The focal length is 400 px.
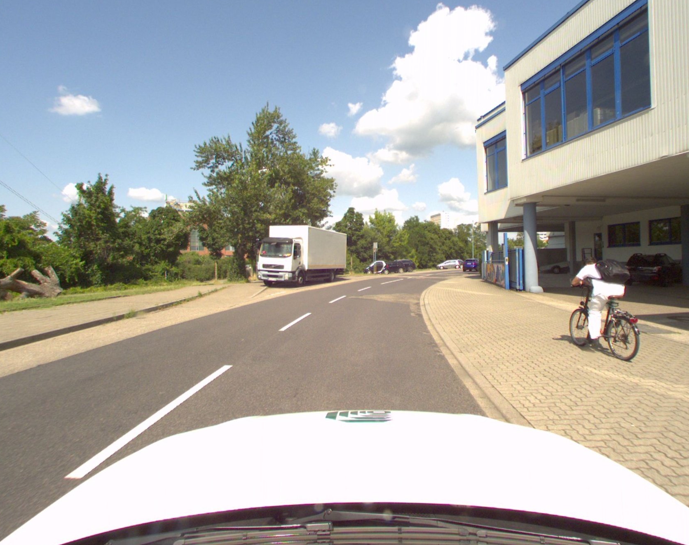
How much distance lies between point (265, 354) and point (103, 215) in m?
31.9

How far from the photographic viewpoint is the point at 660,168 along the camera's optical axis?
1277 cm

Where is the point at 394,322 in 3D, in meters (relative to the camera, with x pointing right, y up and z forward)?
(1.28, -1.24, 10.18)

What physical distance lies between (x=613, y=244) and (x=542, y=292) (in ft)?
47.9

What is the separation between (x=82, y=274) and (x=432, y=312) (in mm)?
30539

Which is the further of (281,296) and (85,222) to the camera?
(85,222)

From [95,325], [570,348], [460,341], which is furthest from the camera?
[95,325]

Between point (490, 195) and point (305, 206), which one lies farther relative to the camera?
point (305, 206)

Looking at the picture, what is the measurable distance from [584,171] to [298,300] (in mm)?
11564

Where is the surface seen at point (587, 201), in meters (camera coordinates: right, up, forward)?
(11.27, 3.22, 18.16)

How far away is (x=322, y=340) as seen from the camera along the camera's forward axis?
7.90 metres

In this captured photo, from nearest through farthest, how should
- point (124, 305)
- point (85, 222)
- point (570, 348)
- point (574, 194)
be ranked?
point (570, 348) → point (124, 305) → point (574, 194) → point (85, 222)

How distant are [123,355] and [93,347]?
114 centimetres

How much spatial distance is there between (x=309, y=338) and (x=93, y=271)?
31212mm

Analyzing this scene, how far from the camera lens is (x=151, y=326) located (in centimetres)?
958

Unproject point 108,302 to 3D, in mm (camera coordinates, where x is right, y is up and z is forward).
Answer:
(-7997, -1005, 13820)

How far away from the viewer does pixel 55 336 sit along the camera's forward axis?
838 cm

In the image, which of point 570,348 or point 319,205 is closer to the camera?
point 570,348

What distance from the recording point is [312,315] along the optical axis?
11.5m

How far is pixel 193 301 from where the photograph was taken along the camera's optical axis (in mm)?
15336

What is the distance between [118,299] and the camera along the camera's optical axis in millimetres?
14976

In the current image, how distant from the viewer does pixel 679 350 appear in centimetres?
635

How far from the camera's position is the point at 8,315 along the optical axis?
10.6 meters
